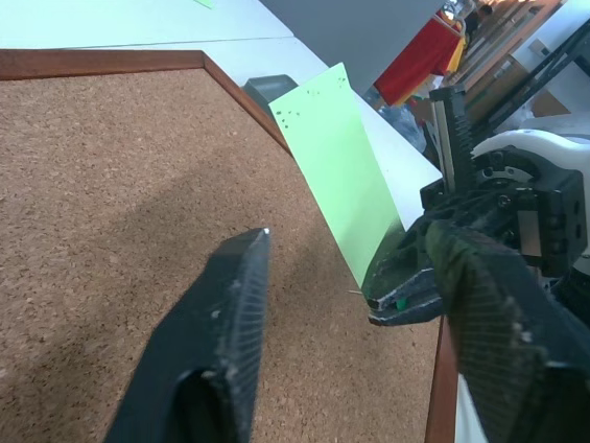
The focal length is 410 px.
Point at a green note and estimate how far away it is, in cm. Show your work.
Pixel: (319, 119)
Edge pixels: (305, 84), (382, 238)
Span in pixels = sqrt((382 - 305)^2 + (238 - 84)^2) = 172 px
Real span: about 6.4 cm
Depth = focal length * real span / span in pixels = 410 * 6.4 / 172 = 15.3 cm
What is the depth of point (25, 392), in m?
0.11
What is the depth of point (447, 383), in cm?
24.5
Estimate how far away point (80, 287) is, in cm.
14.1
